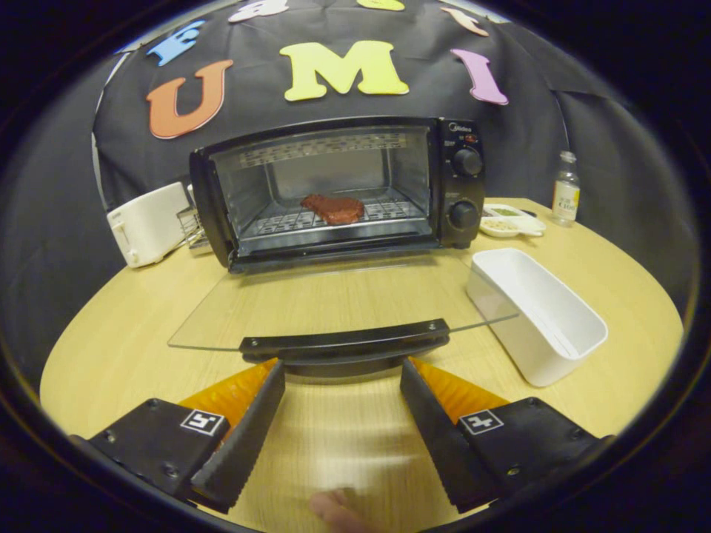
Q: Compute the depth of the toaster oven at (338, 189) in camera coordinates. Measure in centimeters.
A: around 43.4 centimeters
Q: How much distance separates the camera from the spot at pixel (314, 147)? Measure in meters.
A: around 0.271 meters
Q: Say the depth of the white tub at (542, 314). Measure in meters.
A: around 0.175 meters
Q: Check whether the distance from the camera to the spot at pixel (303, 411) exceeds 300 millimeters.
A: no
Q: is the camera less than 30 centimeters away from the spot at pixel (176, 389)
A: yes
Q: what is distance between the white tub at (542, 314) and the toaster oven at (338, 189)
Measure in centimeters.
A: around 40.4 centimeters
